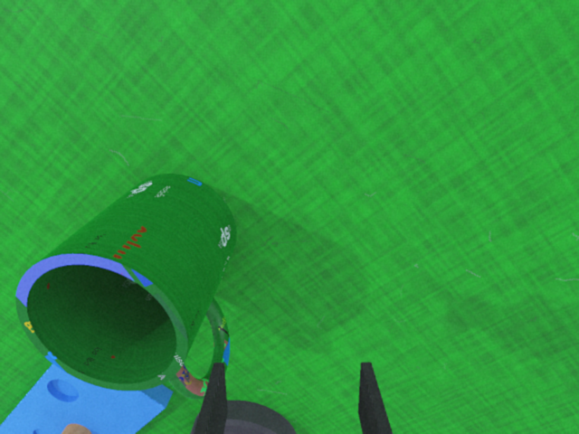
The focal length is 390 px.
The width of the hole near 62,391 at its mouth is 26 millimeters.
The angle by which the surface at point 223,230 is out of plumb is 1°.
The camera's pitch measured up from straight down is 27°.
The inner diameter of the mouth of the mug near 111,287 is 65 millimeters.
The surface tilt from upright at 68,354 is 0°.
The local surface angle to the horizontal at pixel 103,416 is 0°.
